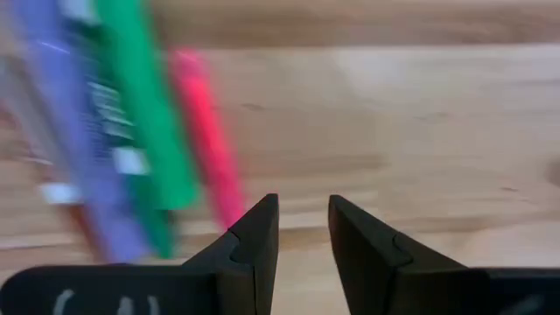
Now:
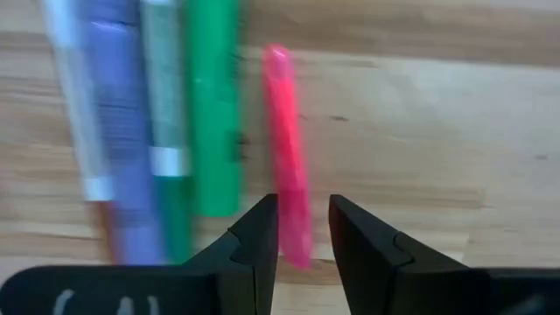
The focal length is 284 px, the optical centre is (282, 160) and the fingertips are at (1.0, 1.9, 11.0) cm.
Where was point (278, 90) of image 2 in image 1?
[193, 89]
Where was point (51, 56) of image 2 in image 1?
out of view
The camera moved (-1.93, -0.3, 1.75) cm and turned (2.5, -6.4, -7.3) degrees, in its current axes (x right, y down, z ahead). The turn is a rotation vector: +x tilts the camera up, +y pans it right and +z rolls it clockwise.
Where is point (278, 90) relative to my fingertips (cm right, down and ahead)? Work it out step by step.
Same point in image 1: (193, 89)
Lens distortion: small
Without the rotation = (193, 89) rotated by (-2.5, 6.4, 7.3) degrees = (236, 95)
Parallax in x = 236 - 278 = -42 px
Pixels from centre = 236 - 282 = -46 px
Depth = (focal length × move right - pixels from centre × move ahead) / parallax = (284 × (-1.93) - (-46) × 1.75) / (-42) = (-548.12 - (-80.5)) / (-42) = -467.62 / (-42) = 11.1 cm
Right of the camera = (x - centre x) × depth / focal length = (278 - 282) × 11.1 / 284 = -0.2 cm
Down from the camera = (y - centre y) × depth / focal length = (90 - 160) × 11.1 / 284 = -2.7 cm
From the fingertips = (right, down, depth) - fingertips = (-0.2, -2.7, 11.1) - (1.0, 1.9, 11.0) = (-1.2, -4.6, 0.1) cm
Between the fingers? no
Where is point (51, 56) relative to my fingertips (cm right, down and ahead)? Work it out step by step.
Same point in image 1: out of view, so can't triangulate
Depth by eye ≈ 10.9 cm
Right of the camera = (x - centre x) × depth / focal length = (51 - 282) × 10.9 / 284 = -8.9 cm
Down from the camera = (y - centre y) × depth / focal length = (56 - 160) × 10.9 / 284 = -4.0 cm
From the fingertips = (right, down, depth) - fingertips = (-8.9, -4.0, 10.9) - (1.0, 1.9, 11.0) = (-9.9, -5.9, -0.1) cm
Between the fingers? no
